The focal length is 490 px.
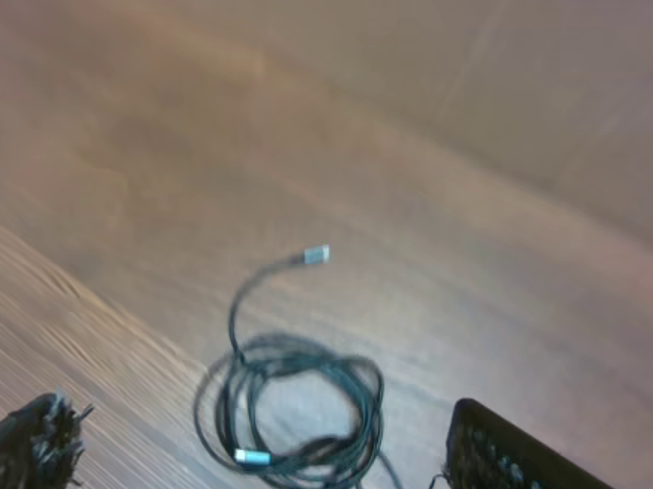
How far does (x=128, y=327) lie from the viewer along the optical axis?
472mm

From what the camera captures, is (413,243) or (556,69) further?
(413,243)

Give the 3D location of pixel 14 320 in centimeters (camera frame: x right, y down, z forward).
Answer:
(-31.9, 7.8, 46.2)

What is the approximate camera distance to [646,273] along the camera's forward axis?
1.818 ft

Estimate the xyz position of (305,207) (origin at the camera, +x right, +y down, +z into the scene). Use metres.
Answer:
(-0.025, -0.041, 0.548)

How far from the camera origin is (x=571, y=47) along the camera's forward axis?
1.480 ft

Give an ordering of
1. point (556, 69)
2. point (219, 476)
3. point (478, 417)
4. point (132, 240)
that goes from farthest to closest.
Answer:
point (132, 240) → point (556, 69) → point (219, 476) → point (478, 417)

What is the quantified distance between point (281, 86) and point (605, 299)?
0.436 m

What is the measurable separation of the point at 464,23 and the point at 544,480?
48.8cm

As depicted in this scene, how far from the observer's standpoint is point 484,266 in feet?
1.769

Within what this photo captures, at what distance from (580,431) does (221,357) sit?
1.122 feet

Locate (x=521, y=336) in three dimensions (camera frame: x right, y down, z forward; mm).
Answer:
(192, 92, 512)

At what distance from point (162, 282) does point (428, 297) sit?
0.276m

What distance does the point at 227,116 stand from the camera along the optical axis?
589 millimetres

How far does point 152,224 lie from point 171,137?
0.118m

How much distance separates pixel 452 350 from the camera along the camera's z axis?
49.8cm

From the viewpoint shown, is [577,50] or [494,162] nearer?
[577,50]

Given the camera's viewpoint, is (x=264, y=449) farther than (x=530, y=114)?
No

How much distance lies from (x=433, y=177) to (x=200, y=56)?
337 mm

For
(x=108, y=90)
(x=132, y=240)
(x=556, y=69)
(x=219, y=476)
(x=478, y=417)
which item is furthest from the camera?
(x=108, y=90)

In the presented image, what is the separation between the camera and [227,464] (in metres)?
0.432

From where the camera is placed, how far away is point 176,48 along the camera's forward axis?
2.057ft

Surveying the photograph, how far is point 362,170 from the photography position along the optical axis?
0.574m
